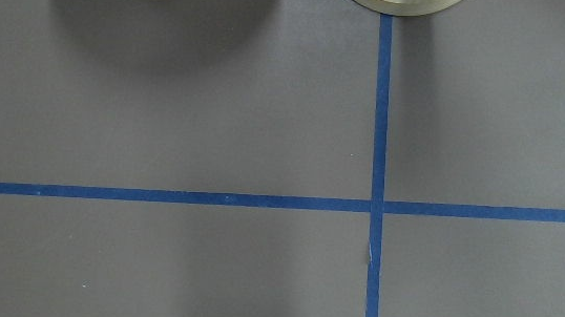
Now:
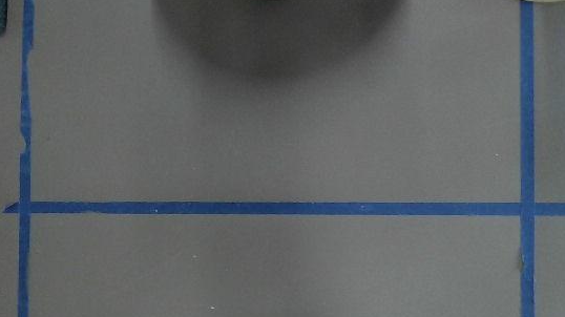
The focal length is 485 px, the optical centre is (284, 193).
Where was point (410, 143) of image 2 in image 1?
[273, 140]
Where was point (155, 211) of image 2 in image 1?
[38, 193]
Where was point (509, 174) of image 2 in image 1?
[362, 174]
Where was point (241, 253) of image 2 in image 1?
[113, 236]
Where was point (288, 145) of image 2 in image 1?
[163, 137]
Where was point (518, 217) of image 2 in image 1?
[368, 214]
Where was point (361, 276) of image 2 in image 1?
[222, 263]
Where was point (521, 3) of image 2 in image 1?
[381, 16]
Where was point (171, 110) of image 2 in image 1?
[59, 100]
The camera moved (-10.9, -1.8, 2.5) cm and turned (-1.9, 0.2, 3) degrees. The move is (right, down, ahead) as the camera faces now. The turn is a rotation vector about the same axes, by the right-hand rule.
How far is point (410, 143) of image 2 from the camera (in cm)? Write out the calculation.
Match in image 1: (273, 140)
Lens distortion: small
Corrected for the turn = (273, 140) rotated by (1.9, -0.2, -3) degrees = (268, 124)
Parallax in x = 268 − 410 = -142 px
Pixels from centre = 268 − 284 = -16 px
Depth = (focal length × move right − pixels from centre × move ahead) / parallax = (485 × (-10.9) − (-16) × 2.5) / (-142) = (-5286.5 − (-40)) / (-142) = -5246.5 / (-142) = 36.9 cm
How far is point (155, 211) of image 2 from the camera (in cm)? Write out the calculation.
Match in image 1: (38, 193)
Lens distortion: small
Corrected for the turn = (38, 193) rotated by (1.9, -0.2, -3) degrees = (36, 190)
Parallax in x = 36 − 155 = -119 px
Pixels from centre = 36 − 284 = -248 px
Depth = (focal length × move right − pixels from centre × move ahead) / parallax = (485 × (-10.9) − (-248) × 2.5) / (-119) = (-5286.5 − (-620)) / (-119) = -4666.5 / (-119) = 39.2 cm
